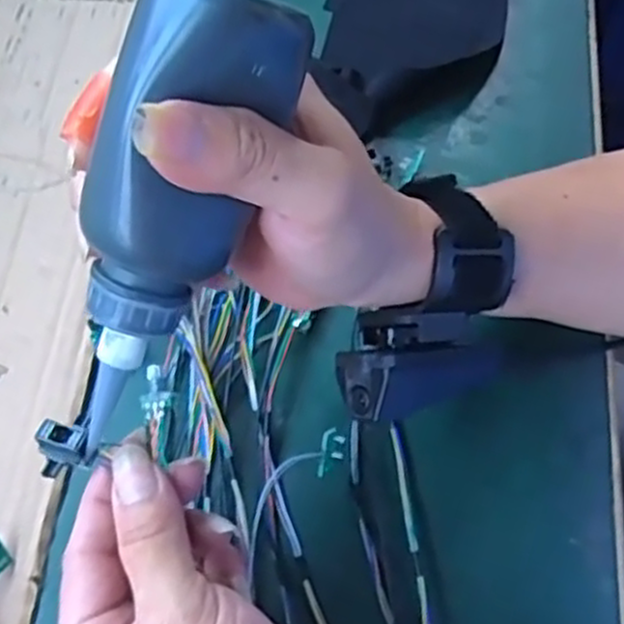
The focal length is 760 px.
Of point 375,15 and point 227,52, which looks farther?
point 375,15

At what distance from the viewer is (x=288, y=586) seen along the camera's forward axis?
0.32m

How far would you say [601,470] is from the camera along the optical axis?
336 millimetres

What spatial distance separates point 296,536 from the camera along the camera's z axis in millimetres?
330

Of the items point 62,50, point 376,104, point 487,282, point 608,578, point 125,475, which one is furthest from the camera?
point 62,50

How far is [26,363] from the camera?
368 millimetres

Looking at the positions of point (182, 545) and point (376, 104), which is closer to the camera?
point (182, 545)

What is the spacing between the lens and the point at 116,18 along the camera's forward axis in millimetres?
467

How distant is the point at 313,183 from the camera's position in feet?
0.71

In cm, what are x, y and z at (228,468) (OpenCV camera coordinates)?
(-3.6, 6.8, 33.3)

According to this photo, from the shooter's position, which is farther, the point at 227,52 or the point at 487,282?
the point at 487,282

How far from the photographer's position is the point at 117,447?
263 mm

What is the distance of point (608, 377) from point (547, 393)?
0.099 ft

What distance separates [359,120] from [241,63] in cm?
20.4

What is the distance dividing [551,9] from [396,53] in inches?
3.82

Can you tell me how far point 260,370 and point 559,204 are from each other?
0.494 feet

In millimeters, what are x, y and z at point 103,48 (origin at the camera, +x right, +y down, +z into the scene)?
(-124, -157, 457)

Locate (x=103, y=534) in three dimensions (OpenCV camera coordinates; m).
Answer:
(-0.070, 0.074, 0.255)

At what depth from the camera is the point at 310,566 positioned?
1.069ft

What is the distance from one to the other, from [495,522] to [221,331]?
5.87 inches

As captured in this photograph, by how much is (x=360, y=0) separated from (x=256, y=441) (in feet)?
0.92

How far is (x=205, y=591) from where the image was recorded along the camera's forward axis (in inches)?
9.21

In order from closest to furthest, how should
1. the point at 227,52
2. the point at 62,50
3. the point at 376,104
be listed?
1. the point at 227,52
2. the point at 376,104
3. the point at 62,50
